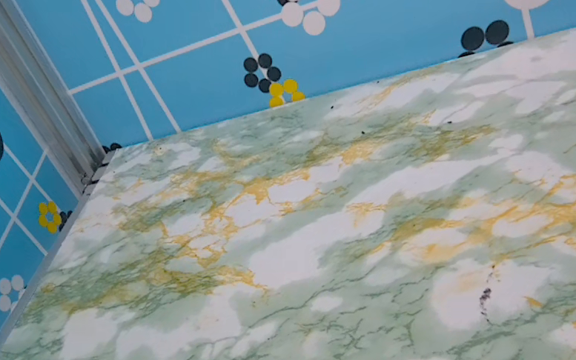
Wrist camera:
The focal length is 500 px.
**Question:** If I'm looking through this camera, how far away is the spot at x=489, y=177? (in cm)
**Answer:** 31.4cm

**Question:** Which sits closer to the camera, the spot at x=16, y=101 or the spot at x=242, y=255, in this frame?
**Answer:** the spot at x=242, y=255

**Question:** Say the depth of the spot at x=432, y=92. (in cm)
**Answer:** 41.3cm

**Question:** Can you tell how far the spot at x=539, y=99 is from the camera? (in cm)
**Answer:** 36.0cm

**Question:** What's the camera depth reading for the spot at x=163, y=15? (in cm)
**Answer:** 48.6cm

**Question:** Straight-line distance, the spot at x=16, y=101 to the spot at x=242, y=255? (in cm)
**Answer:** 32.1cm

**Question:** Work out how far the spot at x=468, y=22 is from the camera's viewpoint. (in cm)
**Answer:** 46.3cm

